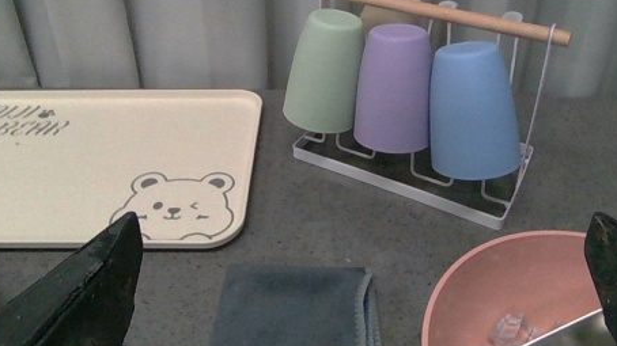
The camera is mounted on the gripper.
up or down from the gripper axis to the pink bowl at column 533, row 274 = down
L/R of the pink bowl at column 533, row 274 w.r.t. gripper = right
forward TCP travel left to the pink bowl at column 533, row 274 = 7.0 in
